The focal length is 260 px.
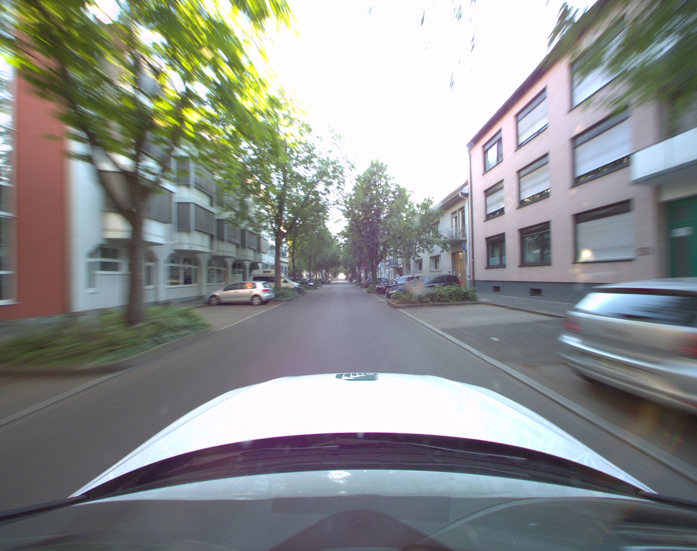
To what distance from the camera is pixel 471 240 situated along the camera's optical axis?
18.5 metres

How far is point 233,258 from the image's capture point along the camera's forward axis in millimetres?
23620

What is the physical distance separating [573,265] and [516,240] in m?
3.69

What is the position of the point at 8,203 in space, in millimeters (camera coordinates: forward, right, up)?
(8621, -11391, 2307)

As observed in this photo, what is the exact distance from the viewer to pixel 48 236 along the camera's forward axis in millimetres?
9614

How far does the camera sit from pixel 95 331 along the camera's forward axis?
5.42m

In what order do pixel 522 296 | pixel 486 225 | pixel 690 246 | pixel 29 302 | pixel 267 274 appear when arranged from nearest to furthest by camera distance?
pixel 690 246 < pixel 29 302 < pixel 522 296 < pixel 486 225 < pixel 267 274

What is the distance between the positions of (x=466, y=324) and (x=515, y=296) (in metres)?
7.84

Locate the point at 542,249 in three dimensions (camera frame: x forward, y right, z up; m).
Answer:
(12.20, 8.86, 1.14)

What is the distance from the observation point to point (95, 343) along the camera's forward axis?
4905mm

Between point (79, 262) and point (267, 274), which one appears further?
point (267, 274)

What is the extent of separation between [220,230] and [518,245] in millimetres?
20451

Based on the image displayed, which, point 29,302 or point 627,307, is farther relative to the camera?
point 29,302

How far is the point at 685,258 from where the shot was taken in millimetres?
7350

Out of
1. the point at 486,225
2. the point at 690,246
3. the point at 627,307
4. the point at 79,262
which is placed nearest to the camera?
the point at 627,307

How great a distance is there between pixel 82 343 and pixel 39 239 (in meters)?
7.88

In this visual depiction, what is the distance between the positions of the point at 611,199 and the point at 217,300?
744 inches

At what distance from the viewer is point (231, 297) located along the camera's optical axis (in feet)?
51.9

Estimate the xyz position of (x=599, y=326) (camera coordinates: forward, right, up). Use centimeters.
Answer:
(306, 289, -61)

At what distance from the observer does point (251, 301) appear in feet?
52.6

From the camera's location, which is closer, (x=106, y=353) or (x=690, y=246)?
(x=106, y=353)

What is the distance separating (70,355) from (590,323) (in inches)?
326

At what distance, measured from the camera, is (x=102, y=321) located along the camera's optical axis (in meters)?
5.45
